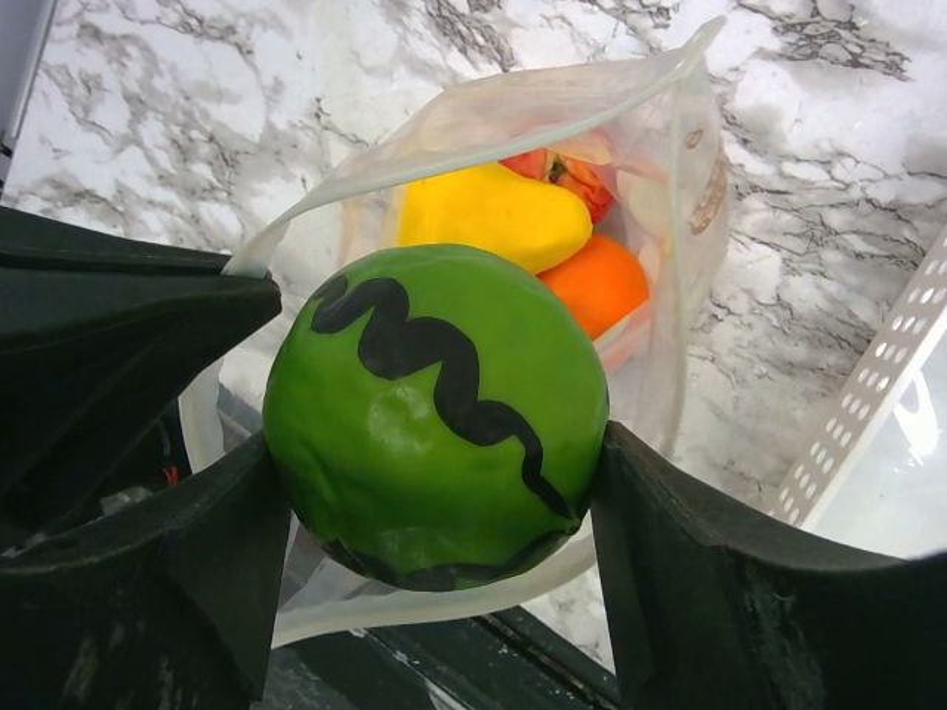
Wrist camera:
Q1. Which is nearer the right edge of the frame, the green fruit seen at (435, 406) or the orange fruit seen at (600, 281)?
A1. The orange fruit.

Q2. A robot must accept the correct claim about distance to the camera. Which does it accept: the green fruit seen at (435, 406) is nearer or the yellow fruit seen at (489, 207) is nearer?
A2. The green fruit is nearer.

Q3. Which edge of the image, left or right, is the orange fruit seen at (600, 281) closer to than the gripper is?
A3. Right.

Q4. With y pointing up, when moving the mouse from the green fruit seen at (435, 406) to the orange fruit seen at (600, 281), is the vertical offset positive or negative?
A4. Positive.

